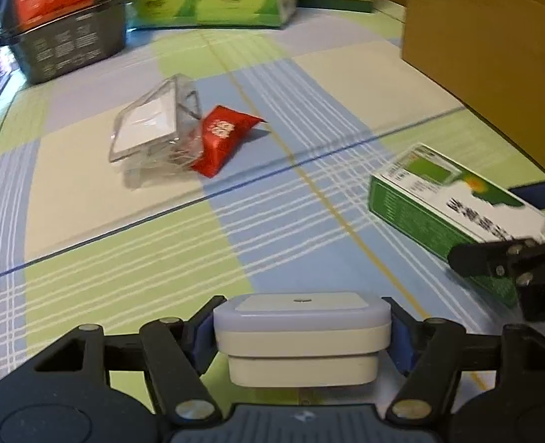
Prompt: What's the camera depth reading for the point at column 99, row 258 (mm)?
Response: 223 millimeters.

Prompt: Guess how far the point at column 159, row 356 is from the lens. In mm, please.
Response: 81 millimeters.

Prompt: What depth would a depth sensor at the camera report for the point at column 288, row 64 (mm)?
Response: 387 millimeters.

Prompt: The point at column 159, row 394: less than 100 millimeters from camera? Yes or no?
Response: Yes.

Prompt: Tell me the distance from the camera to the point at column 141, row 245. In mm, please.
Response: 230 millimeters.

